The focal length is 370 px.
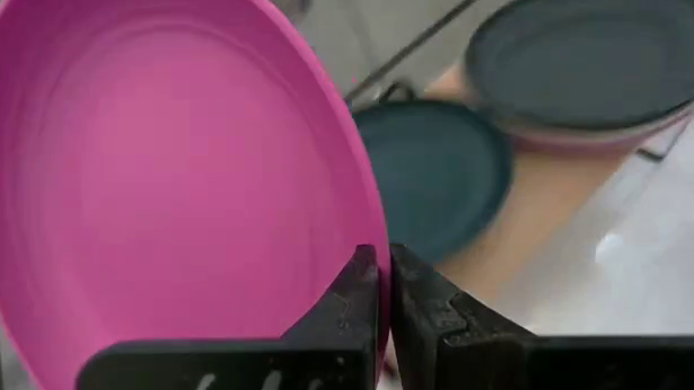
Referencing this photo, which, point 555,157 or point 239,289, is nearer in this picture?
point 239,289

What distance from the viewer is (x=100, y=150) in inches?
6.31

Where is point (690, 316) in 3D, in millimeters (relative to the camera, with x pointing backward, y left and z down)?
(-336, -327, 116)

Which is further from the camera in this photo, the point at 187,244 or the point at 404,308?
the point at 187,244

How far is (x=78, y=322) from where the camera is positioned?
0.177m

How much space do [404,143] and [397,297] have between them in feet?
0.932

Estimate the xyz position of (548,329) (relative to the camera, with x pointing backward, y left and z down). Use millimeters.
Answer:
(-367, -208, 139)

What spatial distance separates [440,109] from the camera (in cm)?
35.0

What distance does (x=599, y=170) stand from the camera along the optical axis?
0.288 m

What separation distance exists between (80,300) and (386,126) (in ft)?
0.927

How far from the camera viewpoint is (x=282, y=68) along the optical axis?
0.115m

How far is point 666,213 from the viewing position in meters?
0.393

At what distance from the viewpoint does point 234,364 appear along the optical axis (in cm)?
3.5

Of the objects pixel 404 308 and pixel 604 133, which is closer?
pixel 404 308

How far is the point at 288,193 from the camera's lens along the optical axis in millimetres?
128

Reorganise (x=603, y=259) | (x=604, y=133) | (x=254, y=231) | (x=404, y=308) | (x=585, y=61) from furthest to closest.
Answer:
(x=603, y=259)
(x=585, y=61)
(x=604, y=133)
(x=254, y=231)
(x=404, y=308)

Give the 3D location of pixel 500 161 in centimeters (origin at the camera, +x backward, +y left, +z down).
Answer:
(-29.6, -12.6, -2.7)

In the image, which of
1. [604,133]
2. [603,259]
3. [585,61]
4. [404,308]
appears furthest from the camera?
[603,259]

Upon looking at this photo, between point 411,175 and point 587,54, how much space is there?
19.2 centimetres

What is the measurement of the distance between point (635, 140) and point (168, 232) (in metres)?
0.315

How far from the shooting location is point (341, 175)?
0.371ft

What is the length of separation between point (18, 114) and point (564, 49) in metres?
0.401

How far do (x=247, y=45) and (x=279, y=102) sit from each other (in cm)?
2.1
